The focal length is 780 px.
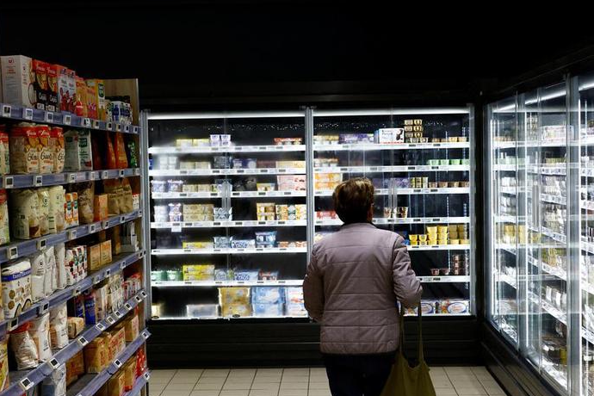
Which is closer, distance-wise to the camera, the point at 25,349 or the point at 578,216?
the point at 25,349

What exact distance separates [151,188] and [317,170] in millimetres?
1560

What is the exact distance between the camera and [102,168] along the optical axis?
14.8 feet

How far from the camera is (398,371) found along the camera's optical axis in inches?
150

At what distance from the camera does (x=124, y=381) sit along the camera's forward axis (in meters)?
4.63

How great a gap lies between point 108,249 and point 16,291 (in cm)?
142

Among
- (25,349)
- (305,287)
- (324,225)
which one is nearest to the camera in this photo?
(25,349)

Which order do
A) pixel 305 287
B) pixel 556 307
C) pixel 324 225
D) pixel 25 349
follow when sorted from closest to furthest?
pixel 25 349 → pixel 305 287 → pixel 556 307 → pixel 324 225

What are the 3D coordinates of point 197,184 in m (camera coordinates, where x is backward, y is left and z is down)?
(-7.47, 0.93, -0.12)

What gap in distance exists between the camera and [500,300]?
22.0 feet

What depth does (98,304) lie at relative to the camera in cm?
421

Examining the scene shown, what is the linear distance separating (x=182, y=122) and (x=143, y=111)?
1.62 feet

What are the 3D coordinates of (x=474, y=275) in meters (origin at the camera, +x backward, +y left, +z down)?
(-7.05, -1.63, 0.71)

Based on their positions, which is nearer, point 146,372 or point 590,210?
point 590,210

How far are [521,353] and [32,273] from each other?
12.3 ft

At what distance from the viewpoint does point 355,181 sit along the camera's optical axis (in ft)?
13.1

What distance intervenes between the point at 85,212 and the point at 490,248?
397 centimetres

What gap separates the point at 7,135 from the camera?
3.20 m

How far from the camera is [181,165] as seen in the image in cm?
751

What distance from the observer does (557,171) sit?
16.0 ft

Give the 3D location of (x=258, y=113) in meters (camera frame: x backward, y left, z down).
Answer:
(-7.19, 0.34, -0.76)

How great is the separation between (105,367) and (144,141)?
345cm

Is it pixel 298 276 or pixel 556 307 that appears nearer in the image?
pixel 556 307
